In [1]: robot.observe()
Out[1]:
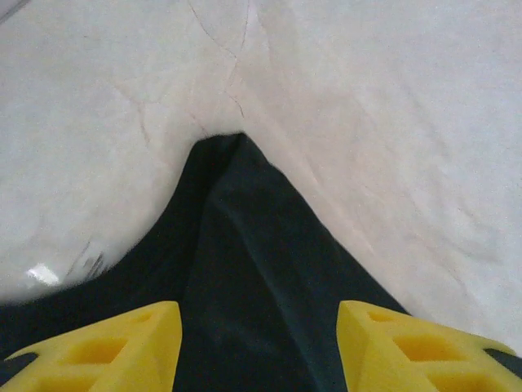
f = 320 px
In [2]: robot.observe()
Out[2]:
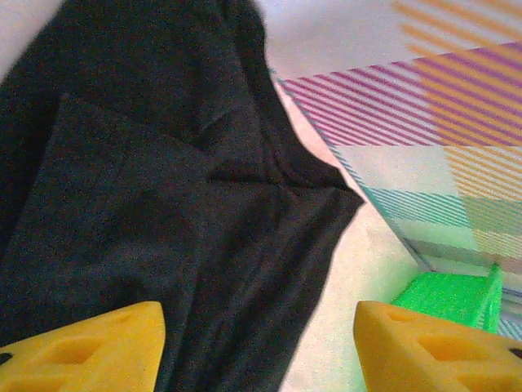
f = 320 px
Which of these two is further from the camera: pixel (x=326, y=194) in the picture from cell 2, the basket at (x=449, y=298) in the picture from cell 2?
the basket at (x=449, y=298) in the picture from cell 2
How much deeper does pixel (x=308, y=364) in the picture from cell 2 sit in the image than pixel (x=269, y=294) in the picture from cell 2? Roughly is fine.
8 centimetres
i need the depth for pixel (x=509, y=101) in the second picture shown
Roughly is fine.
17 centimetres
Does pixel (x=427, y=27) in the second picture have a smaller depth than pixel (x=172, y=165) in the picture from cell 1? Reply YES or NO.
YES
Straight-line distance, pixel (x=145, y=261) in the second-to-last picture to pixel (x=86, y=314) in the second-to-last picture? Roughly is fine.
5 centimetres
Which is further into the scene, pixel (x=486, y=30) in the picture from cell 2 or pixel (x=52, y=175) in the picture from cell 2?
pixel (x=486, y=30) in the picture from cell 2
